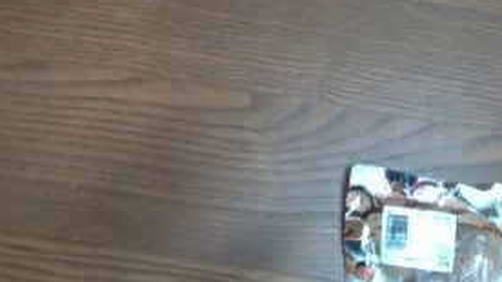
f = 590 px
the white barcode label width: 47 millimetres
